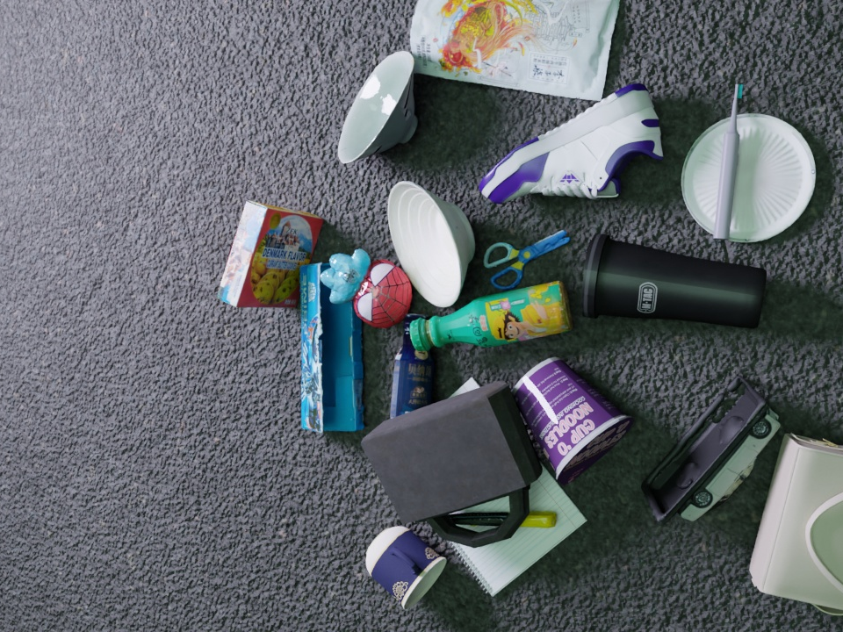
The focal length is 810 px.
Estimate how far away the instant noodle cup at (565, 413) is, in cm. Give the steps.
Edges: (527, 371), (600, 458)
Real size parallel to the image plane: about 14.5 cm
Size in pixels = sqrt((600 - 527)^2 + (458 - 371)^2) = 114 px
Distance from the camera = focal length * real size / size in pixels = 810 * 14.5 / 114 = 103.0 cm
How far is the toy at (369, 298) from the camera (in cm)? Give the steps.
Edges: (329, 262), (409, 309)
Real size parallel to the image plane: about 12.9 cm
Size in pixels = sqrt((409 - 329)^2 + (309 - 262)^2) = 93 px
Distance from the camera = focal length * real size / size in pixels = 810 * 12.9 / 93 = 112.4 cm
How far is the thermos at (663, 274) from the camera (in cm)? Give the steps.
Edges: (583, 274), (765, 287)
Real size parallel to the image plane: about 22.2 cm
Size in pixels = sqrt((765 - 583)^2 + (287 - 274)^2) = 182 px
Distance from the camera = focal length * real size / size in pixels = 810 * 22.2 / 182 = 98.8 cm
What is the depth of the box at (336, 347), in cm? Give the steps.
Edges: (327, 264), (330, 431)
Real size parallel to the image plane: about 23.9 cm
Size in pixels = sqrt((330 - 327)^2 + (431 - 264)^2) = 167 px
Distance from the camera = focal length * real size / size in pixels = 810 * 23.9 / 167 = 115.9 cm
